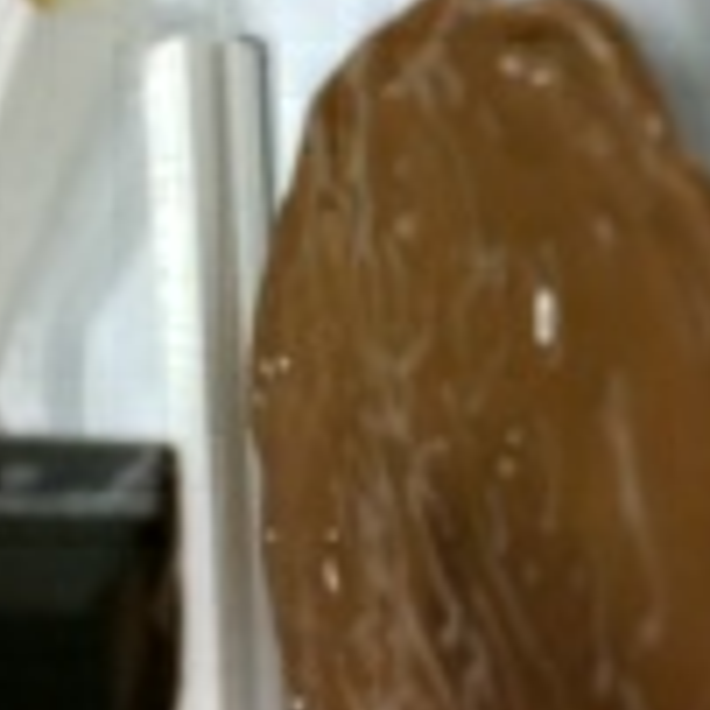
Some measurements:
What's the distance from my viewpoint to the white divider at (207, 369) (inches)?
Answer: 4.1 inches
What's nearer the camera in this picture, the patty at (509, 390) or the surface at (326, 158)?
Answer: the patty at (509, 390)
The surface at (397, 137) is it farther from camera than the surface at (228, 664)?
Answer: nope
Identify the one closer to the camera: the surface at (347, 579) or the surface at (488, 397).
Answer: the surface at (488, 397)
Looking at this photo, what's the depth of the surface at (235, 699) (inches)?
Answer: 4.2 inches
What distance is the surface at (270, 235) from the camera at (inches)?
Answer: 4.1 inches
